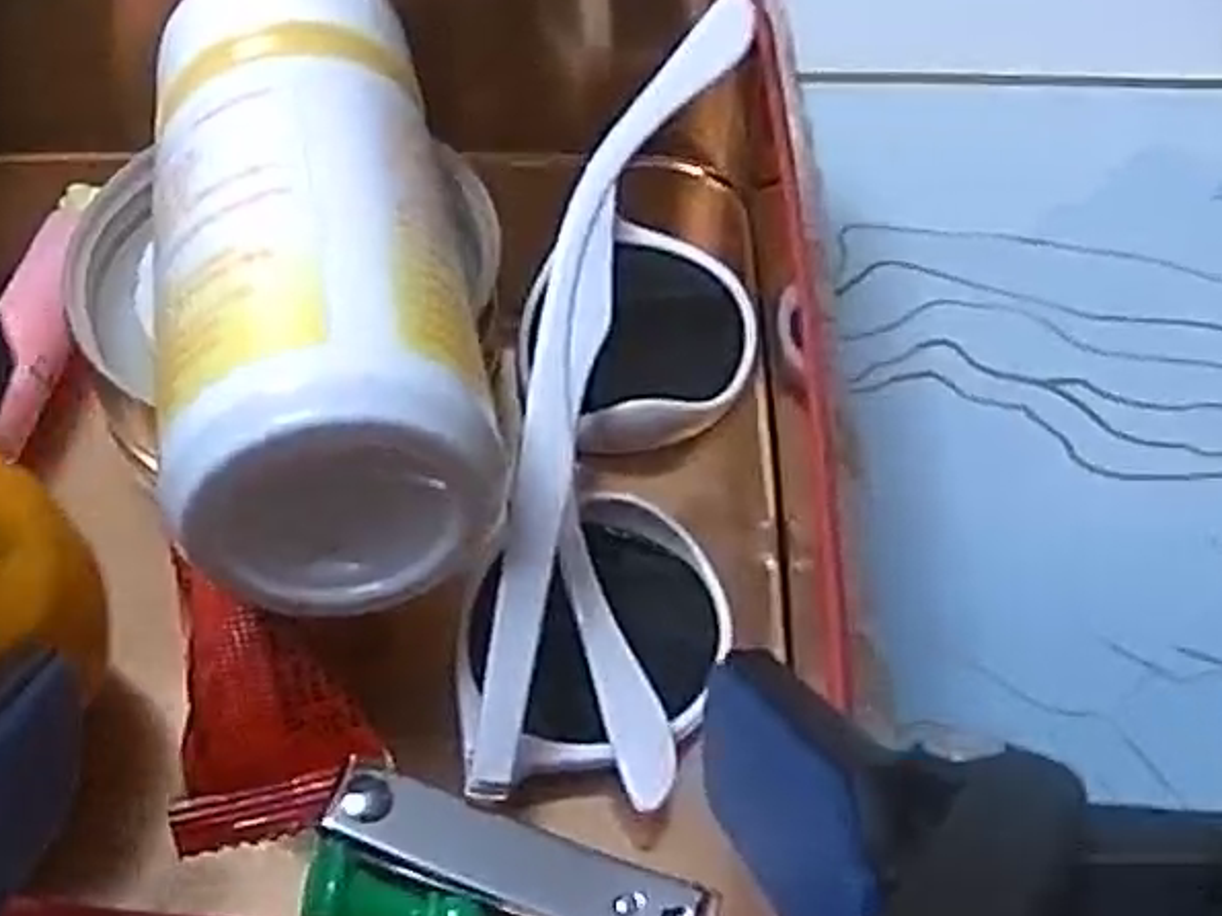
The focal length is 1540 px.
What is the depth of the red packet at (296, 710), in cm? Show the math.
Real size ~ 2.5 cm
Endpoints: (187, 709), (362, 712)
Apparent size = sqrt((362 - 187)**2 + (712 - 709)**2) = 175 px
Depth = focal length * real size / apparent size = 1540 * 2.5 / 175 = 22.0 cm
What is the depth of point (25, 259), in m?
0.282
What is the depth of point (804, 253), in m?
0.212
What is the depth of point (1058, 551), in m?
0.250
